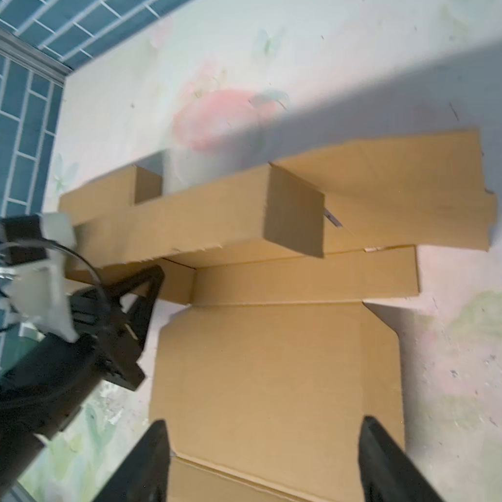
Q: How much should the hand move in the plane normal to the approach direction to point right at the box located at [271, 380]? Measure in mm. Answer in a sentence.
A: To line the gripper up with the box located at [271, 380] in its own frame, it should move 14mm to the right and 141mm down.
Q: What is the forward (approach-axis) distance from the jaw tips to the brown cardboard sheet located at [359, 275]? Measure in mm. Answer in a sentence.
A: The gripper's remaining advance to be level with the brown cardboard sheet located at [359, 275] is 166mm.
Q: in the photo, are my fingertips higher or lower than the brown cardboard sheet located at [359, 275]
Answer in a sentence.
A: The fingertips are lower in the photo.
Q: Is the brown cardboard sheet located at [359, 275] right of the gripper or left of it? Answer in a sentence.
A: Relative to the end effector, the brown cardboard sheet located at [359, 275] falls on the right.
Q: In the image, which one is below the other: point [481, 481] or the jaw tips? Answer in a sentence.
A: In the image, point [481, 481] is below the jaw tips.
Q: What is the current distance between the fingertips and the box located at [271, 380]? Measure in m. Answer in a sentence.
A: The box located at [271, 380] sits 0.204m from the gripper's fingertips.
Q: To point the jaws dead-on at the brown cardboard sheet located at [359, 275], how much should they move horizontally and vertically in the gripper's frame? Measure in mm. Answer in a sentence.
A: The in-plane displacement from the gripper axis to the brown cardboard sheet located at [359, 275] amounts to 84mm to the right and 52mm down.
